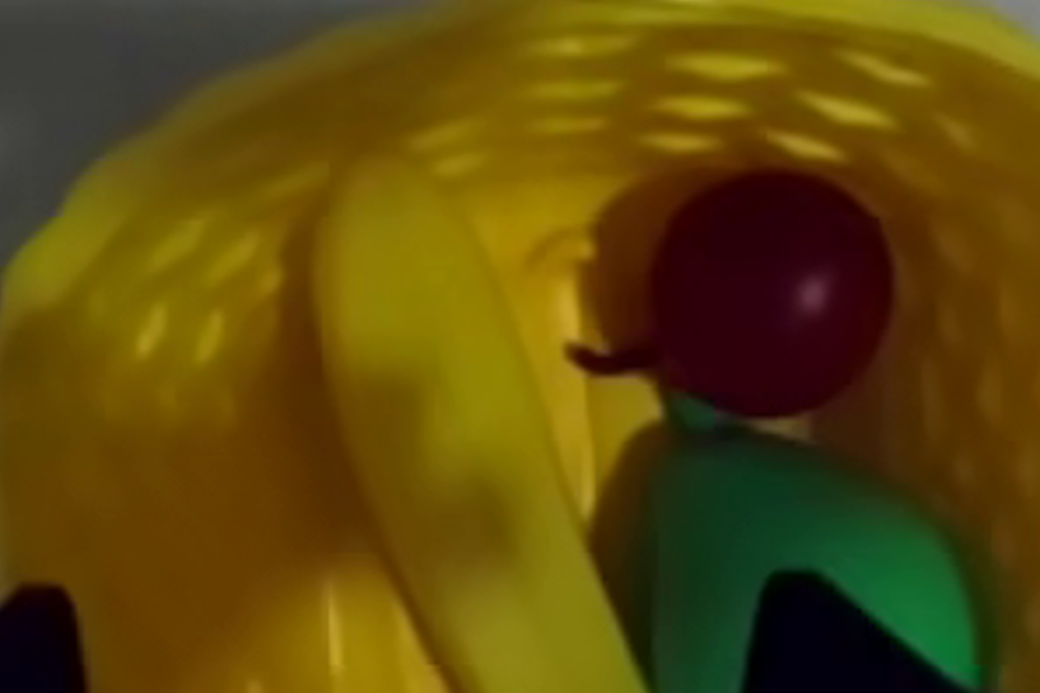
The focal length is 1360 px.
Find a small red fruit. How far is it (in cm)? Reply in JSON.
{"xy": [772, 288], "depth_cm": 26.5}
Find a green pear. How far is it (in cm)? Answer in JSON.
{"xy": [800, 509], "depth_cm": 25.4}
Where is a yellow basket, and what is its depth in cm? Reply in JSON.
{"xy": [155, 456], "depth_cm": 23.3}
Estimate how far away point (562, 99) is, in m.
0.23
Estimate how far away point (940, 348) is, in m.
0.26
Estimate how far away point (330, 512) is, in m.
0.28
